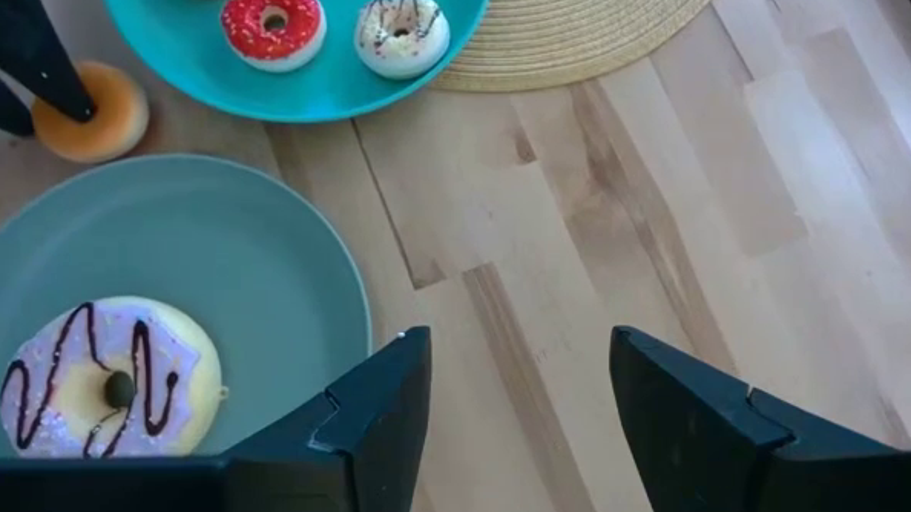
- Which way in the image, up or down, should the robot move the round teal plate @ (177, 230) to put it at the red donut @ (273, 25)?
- up
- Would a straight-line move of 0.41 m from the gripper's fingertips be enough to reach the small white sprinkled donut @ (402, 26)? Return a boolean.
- true
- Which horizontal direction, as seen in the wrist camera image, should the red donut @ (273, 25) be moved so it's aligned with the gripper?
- right
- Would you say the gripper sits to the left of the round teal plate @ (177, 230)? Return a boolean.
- false
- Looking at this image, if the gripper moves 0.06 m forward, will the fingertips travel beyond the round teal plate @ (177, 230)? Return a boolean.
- false
